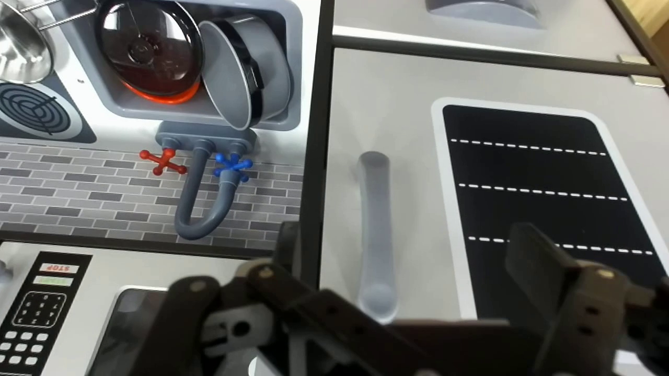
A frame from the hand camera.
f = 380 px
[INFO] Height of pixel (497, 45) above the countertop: 2.5 in
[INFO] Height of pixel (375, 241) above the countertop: 10.8 in
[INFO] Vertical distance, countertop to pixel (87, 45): 0.0 in
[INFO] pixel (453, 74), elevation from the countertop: 4.1 in
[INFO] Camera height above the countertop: 14.4 in
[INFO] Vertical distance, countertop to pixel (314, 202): 9.4 in
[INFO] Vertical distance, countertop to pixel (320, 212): 9.7 in
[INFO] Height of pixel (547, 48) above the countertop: 2.2 in
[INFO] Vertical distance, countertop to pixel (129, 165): 1.0 in
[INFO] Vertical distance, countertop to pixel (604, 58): 2.3 in
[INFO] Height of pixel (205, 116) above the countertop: 0.0 in
